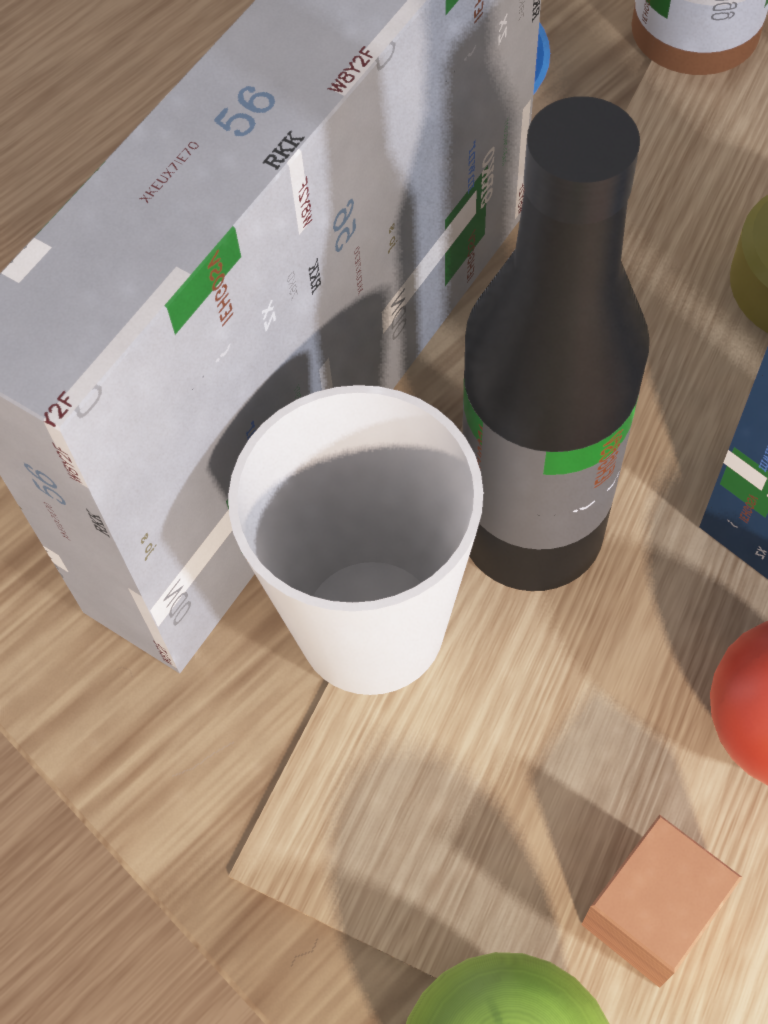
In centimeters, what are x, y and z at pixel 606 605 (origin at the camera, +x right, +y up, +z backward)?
(9.0, -3.8, -55.0)

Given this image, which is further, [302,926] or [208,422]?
[302,926]

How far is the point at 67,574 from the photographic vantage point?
51.7cm

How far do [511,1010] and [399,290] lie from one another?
27.8 cm

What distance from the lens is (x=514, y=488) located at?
48.0 centimetres

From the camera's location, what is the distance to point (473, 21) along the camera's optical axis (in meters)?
0.482

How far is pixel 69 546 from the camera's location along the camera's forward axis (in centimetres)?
47.8

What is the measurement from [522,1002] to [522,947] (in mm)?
69

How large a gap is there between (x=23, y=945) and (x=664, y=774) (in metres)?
0.813

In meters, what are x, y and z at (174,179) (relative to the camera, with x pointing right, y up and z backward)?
(-0.064, 0.101, -0.413)

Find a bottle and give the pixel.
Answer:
(557, 354)

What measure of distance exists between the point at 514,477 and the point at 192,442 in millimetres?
112

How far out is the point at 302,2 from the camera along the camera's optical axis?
0.445 m

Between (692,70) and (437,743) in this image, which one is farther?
(692,70)

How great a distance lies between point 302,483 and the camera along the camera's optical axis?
1.631 feet

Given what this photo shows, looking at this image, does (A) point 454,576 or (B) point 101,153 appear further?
(B) point 101,153

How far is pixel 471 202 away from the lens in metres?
0.572

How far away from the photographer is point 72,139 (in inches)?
61.96
